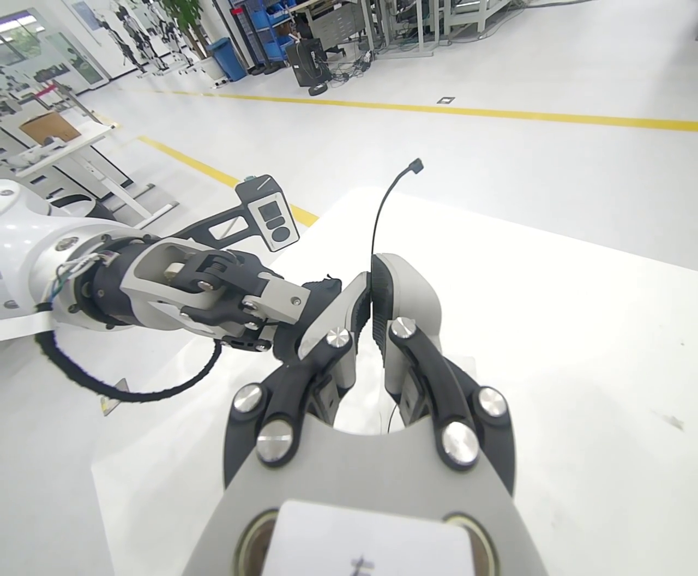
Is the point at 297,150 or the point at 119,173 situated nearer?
the point at 297,150

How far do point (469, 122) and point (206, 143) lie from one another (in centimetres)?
306.2

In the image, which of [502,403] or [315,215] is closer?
[502,403]

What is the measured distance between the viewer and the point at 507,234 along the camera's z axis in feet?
1.22

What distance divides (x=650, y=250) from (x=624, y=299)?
45.18 inches

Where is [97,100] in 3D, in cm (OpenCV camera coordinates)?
(-562.7, -348.9, 497.7)

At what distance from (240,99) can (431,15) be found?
2.93m

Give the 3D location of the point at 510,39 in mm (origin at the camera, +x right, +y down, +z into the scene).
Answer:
(1499, -2468, 2596)

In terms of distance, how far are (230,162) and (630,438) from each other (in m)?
3.15

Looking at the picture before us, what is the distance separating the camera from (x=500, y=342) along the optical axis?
28.5 cm

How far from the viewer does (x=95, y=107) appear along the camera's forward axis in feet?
15.64

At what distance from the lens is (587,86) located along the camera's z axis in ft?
5.79

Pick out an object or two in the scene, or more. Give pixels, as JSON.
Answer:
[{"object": "zip tie", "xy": [376, 218]}]

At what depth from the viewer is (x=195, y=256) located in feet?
0.46

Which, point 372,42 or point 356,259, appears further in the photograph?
point 372,42

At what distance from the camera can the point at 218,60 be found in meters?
4.21

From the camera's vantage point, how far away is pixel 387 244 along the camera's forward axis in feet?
1.38

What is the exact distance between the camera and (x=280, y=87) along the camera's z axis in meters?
3.71
